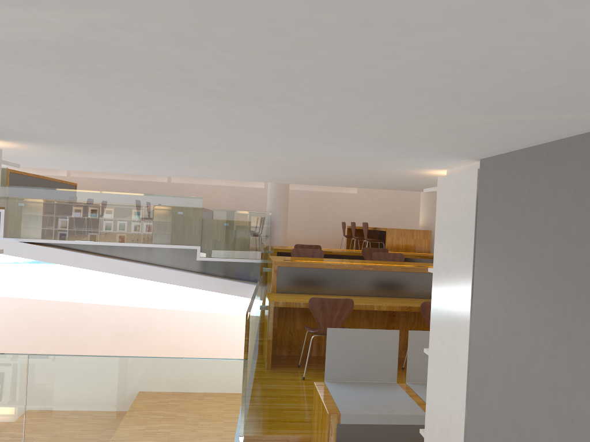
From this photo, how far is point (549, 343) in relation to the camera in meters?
1.25

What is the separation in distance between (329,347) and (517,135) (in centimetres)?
218

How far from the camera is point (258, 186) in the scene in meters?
12.0

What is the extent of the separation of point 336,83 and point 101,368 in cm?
259

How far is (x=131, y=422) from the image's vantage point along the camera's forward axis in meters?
2.93

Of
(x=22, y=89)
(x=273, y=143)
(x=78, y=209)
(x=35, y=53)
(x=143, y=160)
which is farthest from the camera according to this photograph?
(x=78, y=209)

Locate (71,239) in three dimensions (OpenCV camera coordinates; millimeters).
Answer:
(-3336, 271, 7635)

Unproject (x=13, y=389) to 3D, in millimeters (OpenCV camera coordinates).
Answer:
(-1574, 946, 2857)

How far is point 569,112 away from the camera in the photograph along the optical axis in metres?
0.98

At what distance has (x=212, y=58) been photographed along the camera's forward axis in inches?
30.1

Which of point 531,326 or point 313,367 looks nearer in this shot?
point 531,326

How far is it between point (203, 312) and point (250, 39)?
11452 millimetres

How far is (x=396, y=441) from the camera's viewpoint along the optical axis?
317 cm

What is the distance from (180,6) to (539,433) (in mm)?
1275

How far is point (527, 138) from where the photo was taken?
1.27 meters

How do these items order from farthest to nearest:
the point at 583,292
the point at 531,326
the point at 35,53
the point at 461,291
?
the point at 461,291, the point at 531,326, the point at 583,292, the point at 35,53

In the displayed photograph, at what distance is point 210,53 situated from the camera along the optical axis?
2.43ft

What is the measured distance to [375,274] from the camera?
16.9 ft

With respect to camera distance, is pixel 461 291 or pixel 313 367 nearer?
pixel 461 291

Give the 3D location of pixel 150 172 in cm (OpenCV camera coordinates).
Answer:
(-81, -27, 287)

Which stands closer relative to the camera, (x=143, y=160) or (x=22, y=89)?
(x=22, y=89)

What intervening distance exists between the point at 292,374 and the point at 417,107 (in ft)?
12.2

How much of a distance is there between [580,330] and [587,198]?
0.30 meters
